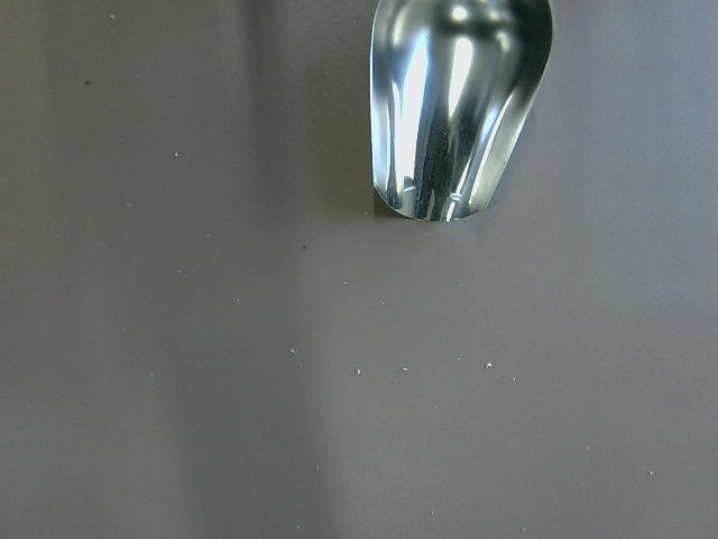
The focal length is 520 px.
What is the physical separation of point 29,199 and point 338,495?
266mm

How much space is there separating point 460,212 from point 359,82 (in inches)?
3.99

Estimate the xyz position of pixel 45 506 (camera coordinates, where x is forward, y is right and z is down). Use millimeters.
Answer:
(325, -199, 151)

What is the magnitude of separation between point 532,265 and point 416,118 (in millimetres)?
113

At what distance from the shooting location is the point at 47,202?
12.62 inches

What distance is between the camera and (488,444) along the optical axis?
32.1 centimetres

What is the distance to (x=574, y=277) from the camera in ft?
1.041

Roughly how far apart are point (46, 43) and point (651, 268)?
1.300ft

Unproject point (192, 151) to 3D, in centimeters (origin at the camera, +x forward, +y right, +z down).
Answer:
(31.9, -10.3, -7.2)

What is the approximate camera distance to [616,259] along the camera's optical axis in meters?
0.316

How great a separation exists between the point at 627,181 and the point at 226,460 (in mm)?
301

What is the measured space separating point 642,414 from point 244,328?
0.251 meters

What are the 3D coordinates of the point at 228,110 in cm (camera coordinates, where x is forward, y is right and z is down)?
(31.8, -8.1, -9.6)

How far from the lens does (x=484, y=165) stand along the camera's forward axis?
0.964ft

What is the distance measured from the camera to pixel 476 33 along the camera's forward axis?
288mm

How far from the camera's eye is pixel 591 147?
1.033 ft

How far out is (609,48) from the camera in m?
0.313

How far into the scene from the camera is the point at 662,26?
0.312m
